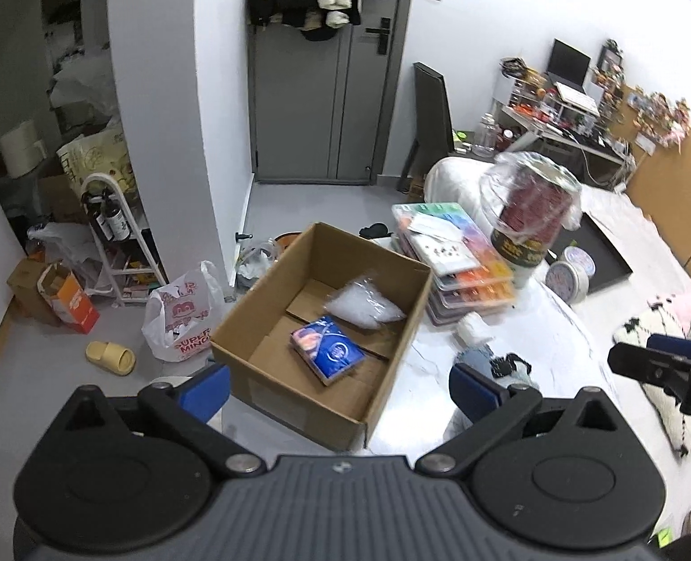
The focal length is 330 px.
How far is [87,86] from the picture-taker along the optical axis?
70.1 centimetres

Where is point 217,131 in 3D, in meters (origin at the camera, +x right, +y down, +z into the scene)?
(-0.427, -0.502, 0.974)

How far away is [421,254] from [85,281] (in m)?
1.36

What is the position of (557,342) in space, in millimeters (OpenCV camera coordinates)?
(332, 96, 436)

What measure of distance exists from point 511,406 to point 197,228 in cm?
111.6

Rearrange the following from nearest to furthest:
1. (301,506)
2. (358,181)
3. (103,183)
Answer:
(301,506) < (103,183) < (358,181)

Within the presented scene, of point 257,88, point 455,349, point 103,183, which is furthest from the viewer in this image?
point 257,88

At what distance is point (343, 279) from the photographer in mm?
436

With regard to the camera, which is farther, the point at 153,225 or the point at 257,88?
the point at 257,88

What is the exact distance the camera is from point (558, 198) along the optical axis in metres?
0.37

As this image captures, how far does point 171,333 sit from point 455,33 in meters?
1.93

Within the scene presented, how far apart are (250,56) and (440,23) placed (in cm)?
100.9

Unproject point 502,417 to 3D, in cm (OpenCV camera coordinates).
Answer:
(4.2, 3.7, 7.7)

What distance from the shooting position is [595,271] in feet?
3.14

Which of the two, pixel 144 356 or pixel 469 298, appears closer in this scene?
pixel 469 298

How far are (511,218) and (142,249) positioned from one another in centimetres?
112.2

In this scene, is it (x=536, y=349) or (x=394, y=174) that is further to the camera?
(x=394, y=174)

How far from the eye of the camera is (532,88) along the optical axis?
1.45 m

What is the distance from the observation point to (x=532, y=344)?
0.43 m

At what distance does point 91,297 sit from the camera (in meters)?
1.20

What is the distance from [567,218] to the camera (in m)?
0.41

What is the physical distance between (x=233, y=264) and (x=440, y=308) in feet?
3.56

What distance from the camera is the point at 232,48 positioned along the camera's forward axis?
1003 millimetres
